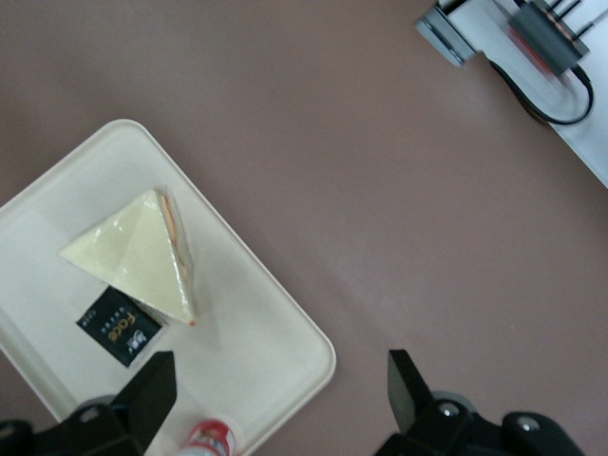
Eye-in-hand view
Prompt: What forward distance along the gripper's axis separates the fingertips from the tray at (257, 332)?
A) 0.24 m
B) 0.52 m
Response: A

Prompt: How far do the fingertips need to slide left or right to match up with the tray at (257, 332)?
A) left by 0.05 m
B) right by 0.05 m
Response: A

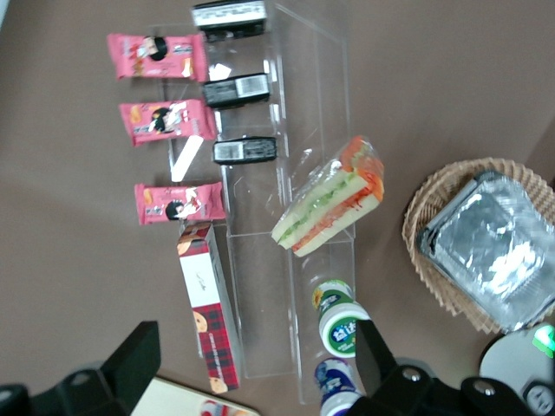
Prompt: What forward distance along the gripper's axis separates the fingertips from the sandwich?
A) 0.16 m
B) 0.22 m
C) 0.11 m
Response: A

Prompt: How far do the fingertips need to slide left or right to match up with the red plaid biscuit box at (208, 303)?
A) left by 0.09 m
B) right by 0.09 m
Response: A

